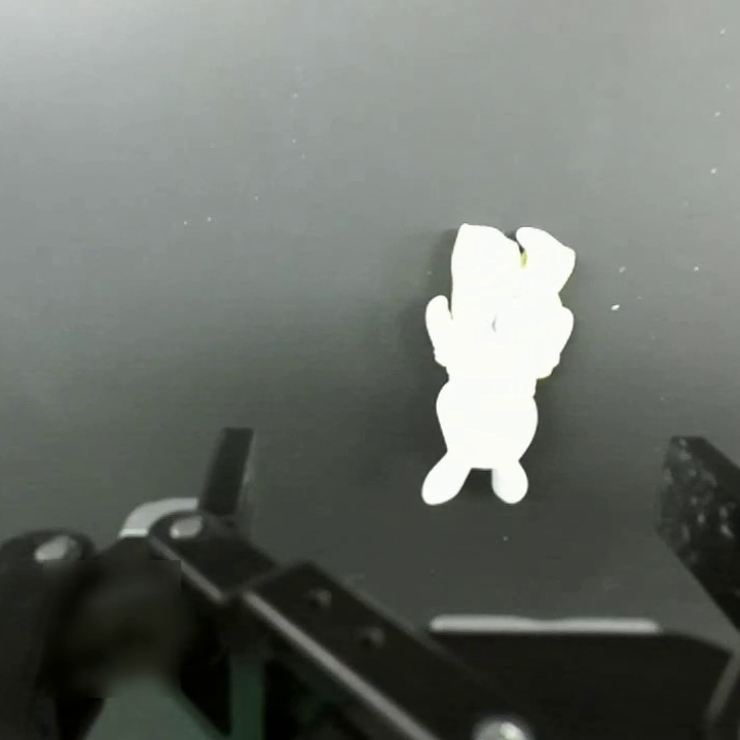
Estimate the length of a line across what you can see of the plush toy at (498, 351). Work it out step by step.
True size: about 9.7 cm
Edges: (494, 491), (502, 231)
Size in the image = sqrt((502 - 494)^2 + (491 - 231)^2) = 260 px
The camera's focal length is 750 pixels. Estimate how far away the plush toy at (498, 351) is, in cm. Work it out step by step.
Depth = focal length * true size / size in the image = 750 * 9.7 / 260 = 28.0 cm
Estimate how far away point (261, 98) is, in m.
0.255
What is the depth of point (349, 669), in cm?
8.0
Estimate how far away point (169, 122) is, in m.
0.260
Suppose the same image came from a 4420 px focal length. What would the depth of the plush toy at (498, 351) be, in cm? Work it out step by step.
Depth = focal length * true size / size in the image = 4420 * 9.7 / 260 = 164.9 cm
